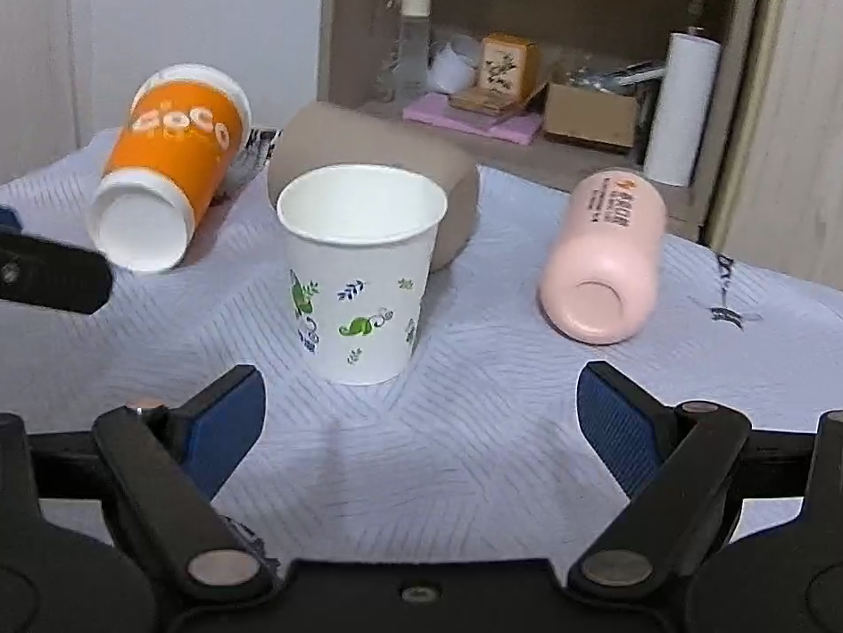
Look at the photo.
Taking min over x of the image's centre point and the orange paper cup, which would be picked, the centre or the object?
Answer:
the object
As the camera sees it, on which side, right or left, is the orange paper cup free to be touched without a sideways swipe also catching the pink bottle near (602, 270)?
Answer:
left
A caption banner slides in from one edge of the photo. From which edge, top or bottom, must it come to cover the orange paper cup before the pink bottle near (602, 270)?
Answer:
top
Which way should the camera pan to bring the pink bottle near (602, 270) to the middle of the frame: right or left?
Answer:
right
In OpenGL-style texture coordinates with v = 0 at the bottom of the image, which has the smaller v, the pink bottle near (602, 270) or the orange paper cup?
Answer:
the pink bottle
